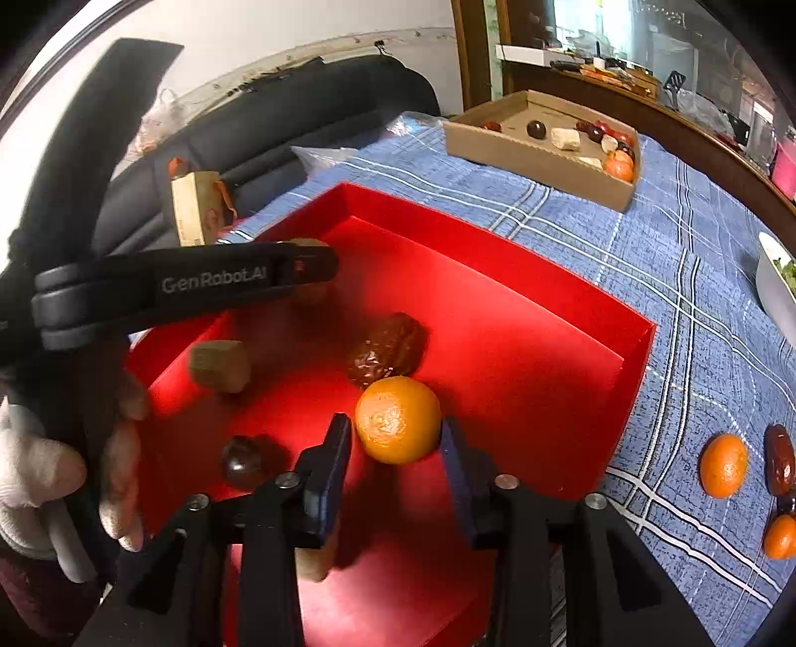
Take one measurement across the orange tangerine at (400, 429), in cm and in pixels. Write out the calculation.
Actual size ≈ 3.5 cm
Opposite edges: (387, 378), (410, 463)
Size in pixels = √((410 - 387)² + (463 - 378)²) = 88 px
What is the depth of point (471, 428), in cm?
13.1
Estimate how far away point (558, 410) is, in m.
0.13
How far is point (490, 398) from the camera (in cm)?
13.8
